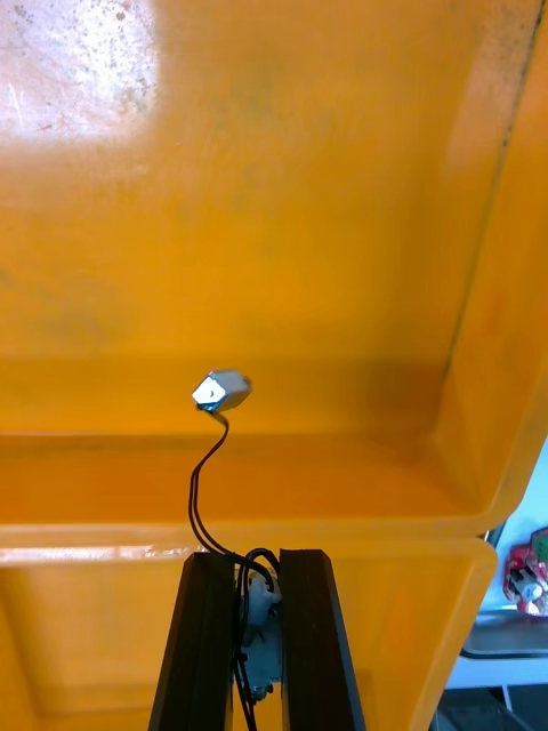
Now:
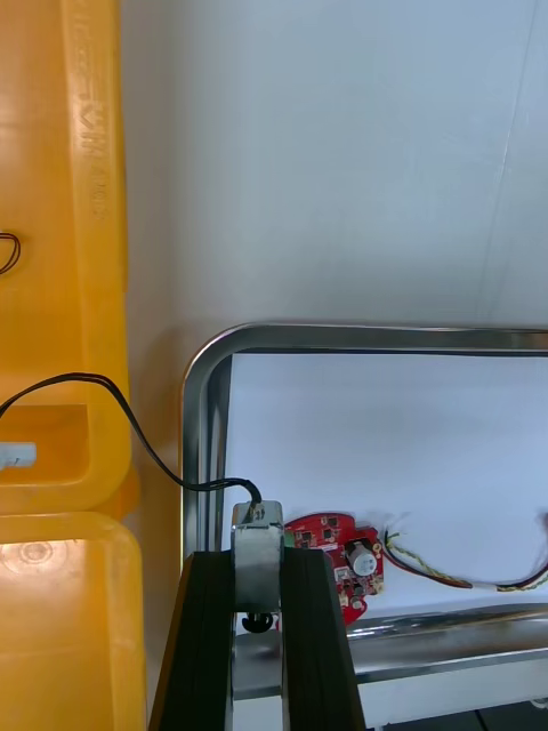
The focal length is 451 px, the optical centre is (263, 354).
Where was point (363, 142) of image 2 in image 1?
out of view
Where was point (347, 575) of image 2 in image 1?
out of view
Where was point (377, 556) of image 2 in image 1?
out of view
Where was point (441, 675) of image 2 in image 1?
out of view
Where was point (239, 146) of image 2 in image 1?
out of view
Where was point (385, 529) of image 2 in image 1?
out of view
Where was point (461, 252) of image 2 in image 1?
out of view
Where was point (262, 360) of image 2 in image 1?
out of view
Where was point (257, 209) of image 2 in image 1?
out of view
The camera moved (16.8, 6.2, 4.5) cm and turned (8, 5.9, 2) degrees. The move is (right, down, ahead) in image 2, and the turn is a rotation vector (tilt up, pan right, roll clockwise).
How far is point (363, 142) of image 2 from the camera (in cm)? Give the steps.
Same point in image 1: out of view, so can't triangulate
Depth by eye ≈ 22.9 cm
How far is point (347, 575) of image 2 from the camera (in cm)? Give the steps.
Same point in image 1: out of view, so can't triangulate
Depth by eye ≈ 30.3 cm
